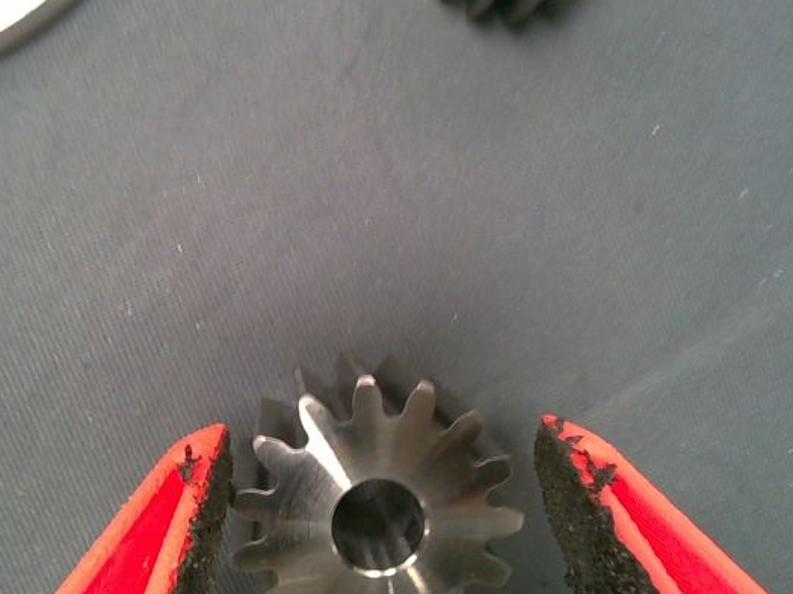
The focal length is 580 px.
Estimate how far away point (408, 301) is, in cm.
12.9
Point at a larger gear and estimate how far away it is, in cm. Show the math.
Location: (376, 517)
Opposite edges: (234, 501), (504, 534)
Size in the image = √((504 - 234)² + (534 - 501)²) = 272 px
Physical size ≈ 4.3 cm
Depth = focal length · physical size / size in the image = 580 · 4.3 / 272 = 9.2 cm
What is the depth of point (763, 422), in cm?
13.8
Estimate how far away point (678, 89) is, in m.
0.132
